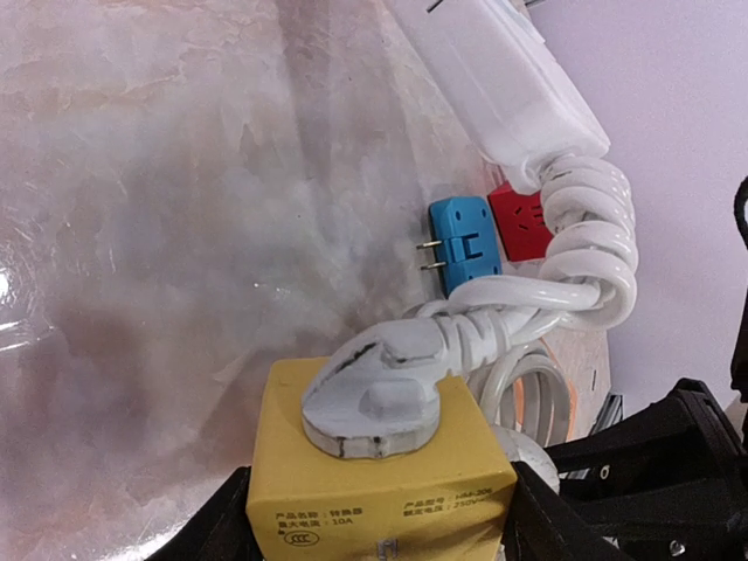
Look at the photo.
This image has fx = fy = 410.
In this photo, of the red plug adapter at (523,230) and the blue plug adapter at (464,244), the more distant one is the red plug adapter.
